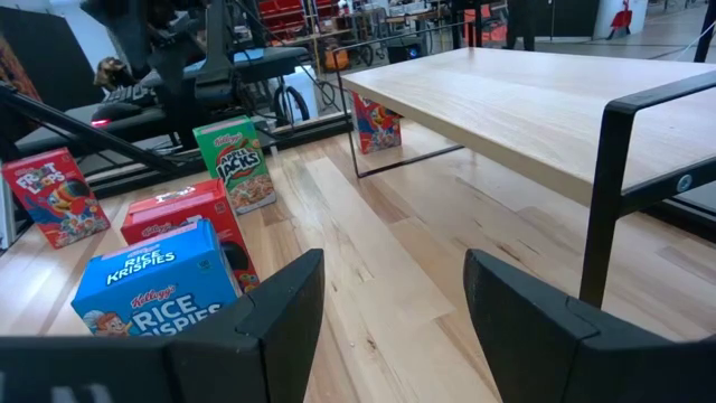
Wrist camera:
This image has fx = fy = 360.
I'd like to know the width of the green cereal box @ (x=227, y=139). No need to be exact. About 0.07 m
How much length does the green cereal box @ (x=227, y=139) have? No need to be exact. About 0.12 m
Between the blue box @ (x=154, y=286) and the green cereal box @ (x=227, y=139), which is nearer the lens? The blue box
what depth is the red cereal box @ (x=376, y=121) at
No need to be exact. About 0.61 m
